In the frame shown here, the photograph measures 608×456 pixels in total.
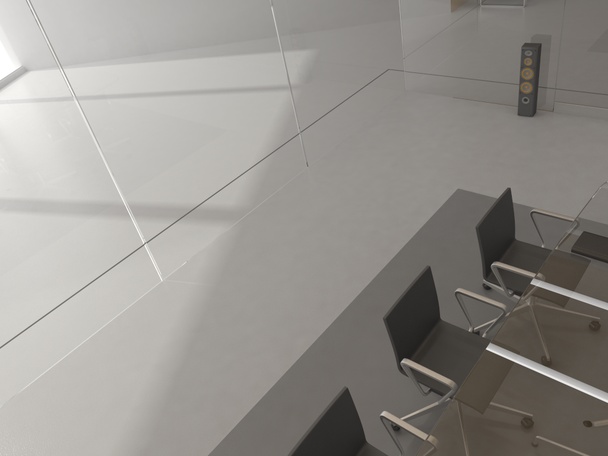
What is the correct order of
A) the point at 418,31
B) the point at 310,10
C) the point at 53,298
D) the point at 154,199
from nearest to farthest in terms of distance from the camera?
the point at 53,298
the point at 154,199
the point at 310,10
the point at 418,31

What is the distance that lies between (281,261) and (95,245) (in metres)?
1.40

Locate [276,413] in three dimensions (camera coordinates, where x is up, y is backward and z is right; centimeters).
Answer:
(-110, -313, -16)

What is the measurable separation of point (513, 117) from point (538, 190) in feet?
4.26

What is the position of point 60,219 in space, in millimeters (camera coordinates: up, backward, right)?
(54, -3535, -1636)

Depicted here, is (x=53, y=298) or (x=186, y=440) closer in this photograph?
(x=186, y=440)

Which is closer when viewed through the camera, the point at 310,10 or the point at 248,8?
the point at 248,8

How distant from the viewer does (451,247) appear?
3981 millimetres

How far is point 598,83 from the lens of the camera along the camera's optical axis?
4.84 m

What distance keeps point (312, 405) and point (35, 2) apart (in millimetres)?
2859

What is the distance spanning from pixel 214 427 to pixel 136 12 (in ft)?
8.96

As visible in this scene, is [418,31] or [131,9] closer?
[131,9]

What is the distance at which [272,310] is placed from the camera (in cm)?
383

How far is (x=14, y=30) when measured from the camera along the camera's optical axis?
9.89 ft

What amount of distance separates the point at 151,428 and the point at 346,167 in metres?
3.02

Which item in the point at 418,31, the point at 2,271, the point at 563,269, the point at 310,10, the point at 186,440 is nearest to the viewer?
the point at 563,269

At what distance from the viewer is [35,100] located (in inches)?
126

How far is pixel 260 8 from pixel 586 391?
3.62 meters

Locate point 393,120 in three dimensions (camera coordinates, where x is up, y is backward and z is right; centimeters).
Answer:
(118, -578, 98)

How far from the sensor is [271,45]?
4513 millimetres

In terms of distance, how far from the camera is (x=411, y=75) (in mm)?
6141

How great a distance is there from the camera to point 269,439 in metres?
3.01

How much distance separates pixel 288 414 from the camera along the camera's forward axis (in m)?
3.11
